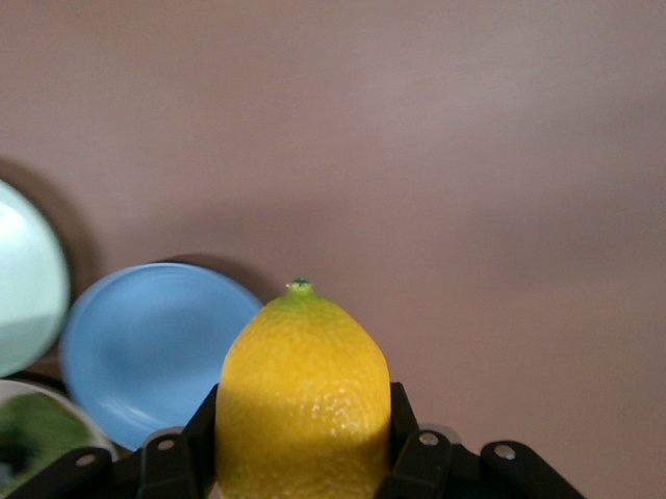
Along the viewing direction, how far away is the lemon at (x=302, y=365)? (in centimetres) 11.7
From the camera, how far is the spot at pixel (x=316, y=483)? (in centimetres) 10.7
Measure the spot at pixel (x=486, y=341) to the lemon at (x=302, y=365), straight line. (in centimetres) 31.3
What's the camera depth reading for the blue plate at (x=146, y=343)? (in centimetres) 37.0
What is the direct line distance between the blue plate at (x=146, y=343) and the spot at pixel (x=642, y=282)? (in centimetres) 46.5
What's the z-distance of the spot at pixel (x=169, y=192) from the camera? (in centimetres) 34.6
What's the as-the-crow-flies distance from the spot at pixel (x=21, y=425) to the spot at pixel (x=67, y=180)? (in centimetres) 24.3
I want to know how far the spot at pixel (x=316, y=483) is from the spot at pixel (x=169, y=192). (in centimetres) 29.8
